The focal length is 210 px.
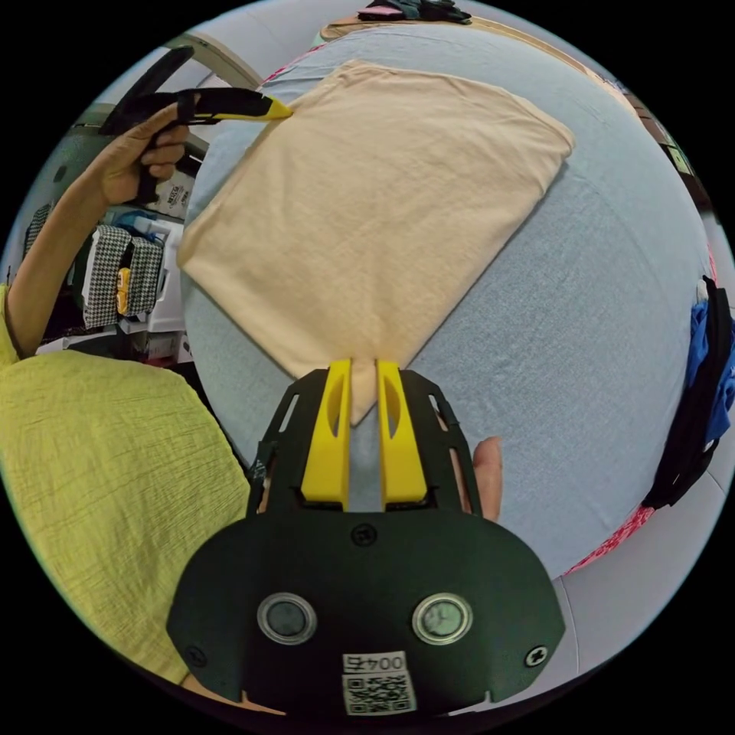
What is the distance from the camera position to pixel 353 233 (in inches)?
7.14

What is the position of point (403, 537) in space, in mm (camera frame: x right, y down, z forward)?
(9, 42, 45)

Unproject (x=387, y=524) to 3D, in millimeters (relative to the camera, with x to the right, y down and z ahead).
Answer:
(5, 40, 48)

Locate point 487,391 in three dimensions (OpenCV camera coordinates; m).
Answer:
(0.128, 0.019, 0.210)

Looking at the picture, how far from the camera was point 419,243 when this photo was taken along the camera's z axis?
17.4cm

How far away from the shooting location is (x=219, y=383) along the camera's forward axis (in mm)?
284

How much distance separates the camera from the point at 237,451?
310mm

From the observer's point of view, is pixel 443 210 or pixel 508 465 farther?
pixel 508 465

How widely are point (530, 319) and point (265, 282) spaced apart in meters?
0.287

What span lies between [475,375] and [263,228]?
0.283 m

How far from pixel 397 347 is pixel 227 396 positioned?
266 millimetres

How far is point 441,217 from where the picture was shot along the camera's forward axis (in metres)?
0.163

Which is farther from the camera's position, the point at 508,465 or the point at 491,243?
the point at 508,465

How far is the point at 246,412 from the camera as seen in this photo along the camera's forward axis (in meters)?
0.283

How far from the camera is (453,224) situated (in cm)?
16.3

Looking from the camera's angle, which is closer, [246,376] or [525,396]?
[525,396]

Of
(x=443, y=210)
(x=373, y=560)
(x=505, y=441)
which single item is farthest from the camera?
(x=505, y=441)

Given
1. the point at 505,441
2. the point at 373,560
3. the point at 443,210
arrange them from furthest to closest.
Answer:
the point at 505,441 → the point at 443,210 → the point at 373,560

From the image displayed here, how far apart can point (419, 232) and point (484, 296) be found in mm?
89

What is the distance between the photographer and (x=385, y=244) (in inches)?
7.10

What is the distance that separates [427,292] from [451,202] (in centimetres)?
9.6

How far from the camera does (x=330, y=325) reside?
21.1 cm

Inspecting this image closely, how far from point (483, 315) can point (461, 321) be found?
25 millimetres
